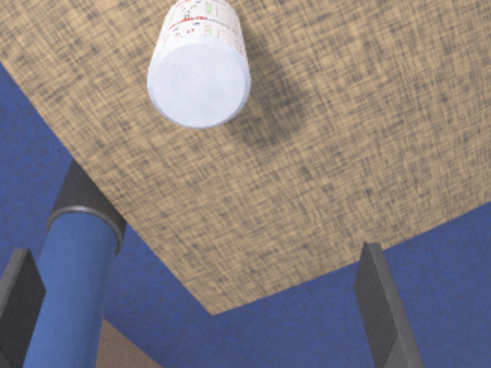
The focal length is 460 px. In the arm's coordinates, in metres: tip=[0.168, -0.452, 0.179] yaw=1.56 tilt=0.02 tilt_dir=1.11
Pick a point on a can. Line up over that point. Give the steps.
Can: at (200, 63)
Where the gripper would land: (202, 61)
Error right in the picture ≈ -0.001 m
Error up in the picture ≈ -0.002 m
Picture right, in the arm's axes = (cos(yaw), sin(yaw)) = (cos(1.56), sin(1.56)) = (0.011, 1.000)
Picture up, in the arm's axes = (-sin(yaw), cos(yaw)) = (-1.000, 0.011)
Move = error right * picture right + error up * picture up = -0.001 * (0.011, 1.000) + (-0.002) * (-1.000, 0.011) = (0.002, -0.001) m
New position = tip + move = (0.168, -0.452) + (0.002, -0.001) = (0.170, -0.453) m
Distance to move = sqrt(0.002^2 + (-0.001)^2) = 0.002 m
Already lined up (within 0.02 m)? 0.002 < 0.02, so yes
